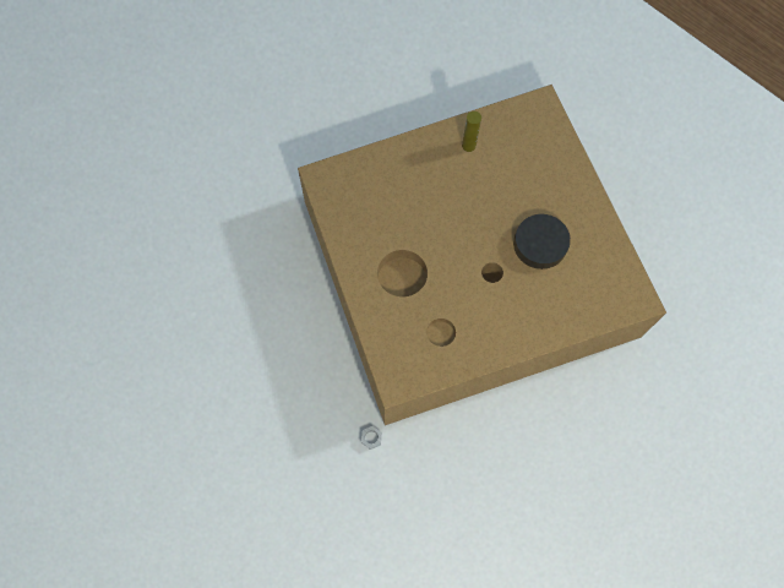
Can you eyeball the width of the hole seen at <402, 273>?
3 cm

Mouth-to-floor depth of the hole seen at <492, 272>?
2 cm

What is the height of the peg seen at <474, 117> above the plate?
4 cm

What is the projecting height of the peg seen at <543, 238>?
1 cm

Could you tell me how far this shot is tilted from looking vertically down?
19 degrees

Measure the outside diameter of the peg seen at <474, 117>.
1 cm

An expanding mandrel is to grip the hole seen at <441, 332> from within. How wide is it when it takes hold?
2 cm

